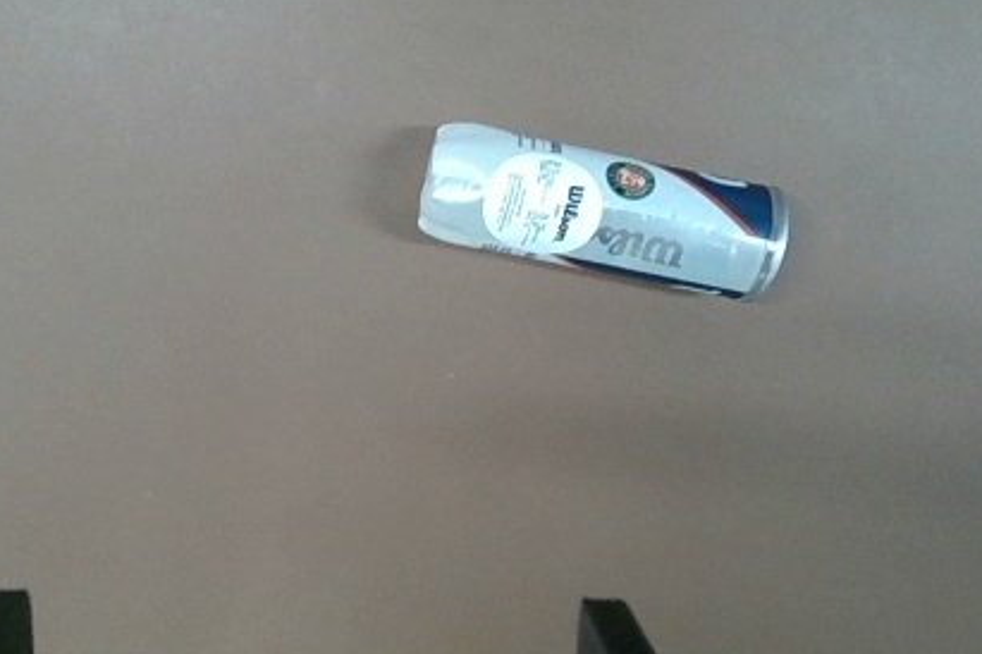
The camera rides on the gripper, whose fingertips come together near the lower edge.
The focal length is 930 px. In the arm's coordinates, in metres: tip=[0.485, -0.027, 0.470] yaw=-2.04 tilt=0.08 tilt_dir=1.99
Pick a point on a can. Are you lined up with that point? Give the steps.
Can: pixel (510, 194)
Going straight down, the gripper lands at: (385, 288)
Gap right in the picture ≈ 0.077 m
Gap up in the picture ≈ 0.066 m
Picture right, in the arm's axes = (cos(yaw), sin(yaw)) = (cos(-2.04), sin(-2.04)) = (-0.452, -0.892)
Picture up, in the arm's axes = (-sin(yaw), cos(yaw)) = (0.892, -0.452)
Move = gap right · picture right + gap up · picture up = 0.077 · (-0.452, -0.892) + 0.066 · (0.892, -0.452) = (0.024, -0.099) m
New position = tip + move = (0.485, -0.027) + (0.024, -0.099) = (0.509, -0.126) m
Length of the move = √(0.024² + (-0.099)²) = 0.102 m
Lined up (within 0.02 m)? 0.102 ≥ 0.02, so no
